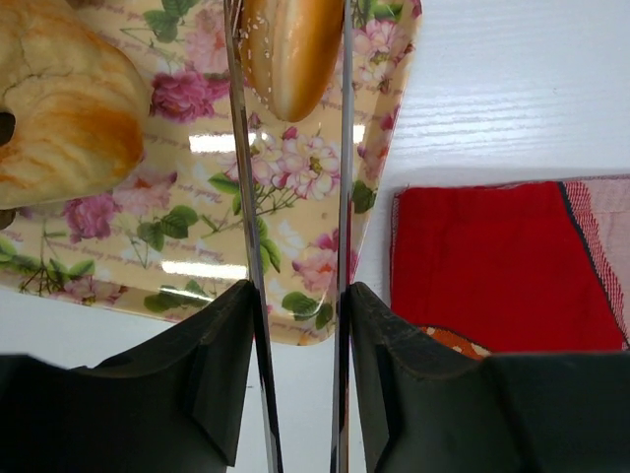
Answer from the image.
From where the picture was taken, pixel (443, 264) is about 9.1 inches away.
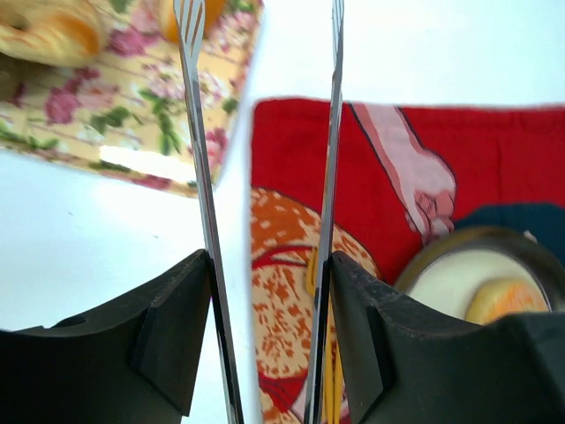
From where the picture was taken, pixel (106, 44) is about 12.4 inches away.
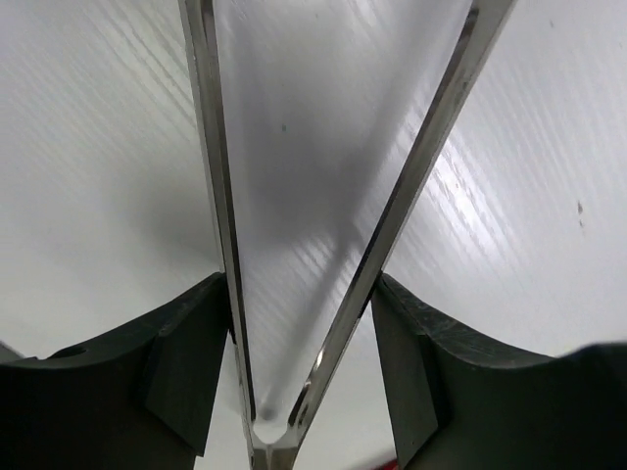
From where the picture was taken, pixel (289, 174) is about 5.6 inches away.
